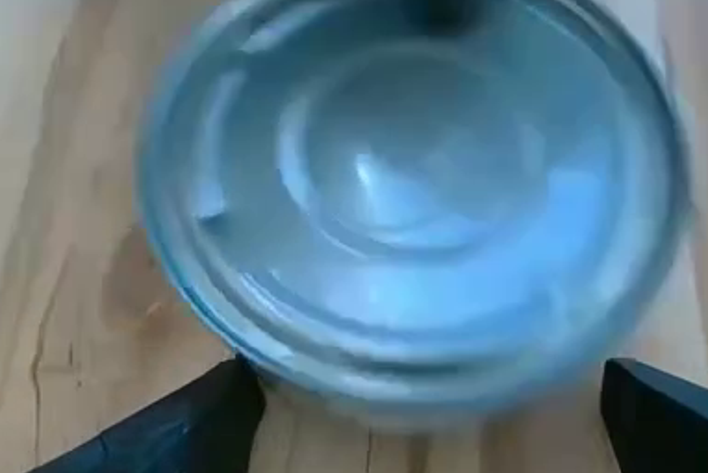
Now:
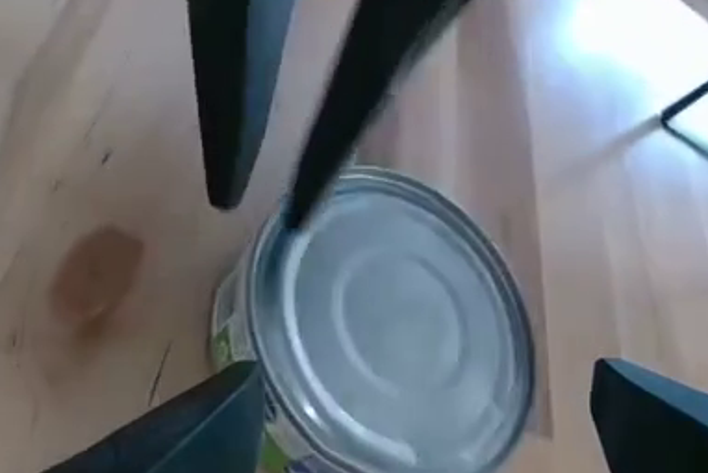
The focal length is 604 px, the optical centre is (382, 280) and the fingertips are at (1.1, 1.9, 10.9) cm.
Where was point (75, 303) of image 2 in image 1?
[128, 309]
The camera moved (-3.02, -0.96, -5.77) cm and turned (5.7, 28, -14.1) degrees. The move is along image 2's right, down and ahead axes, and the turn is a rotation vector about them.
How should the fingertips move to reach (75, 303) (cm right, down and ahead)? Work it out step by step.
In image 1: (128, 309)
Lens distortion: small
Corrected for the turn = (128, 309) rotated by (-5.7, -28, 14.1) degrees = (-367, 257)
Disparity in x = -367 - 75 = -442 px
Pixels from centre = -367 - 382 = -749 px
Depth = (focal length * move right - pixels from centre * move ahead) / disparity = (604 * (-3.02) - (-749) * (-5.77)) / (-442) = (-1824.08 - 4321.73) / (-442) = -6145.81 / (-442) = 13.9 cm
Right of the camera = (x - centre x) * depth / focal length = (75 - 382) * 13.9 / 604 = -7.1 cm
Down from the camera = (y - centre y) * depth / focal length = (303 - 280) * 13.9 / 604 = 0.5 cm
Offset = (right, down, depth) - fingertips = (-7.1, 0.5, 13.9) - (1.1, 1.9, 10.9) = (-8.2, -1.4, 3.0) cm
Is that point where the fingertips would close? no
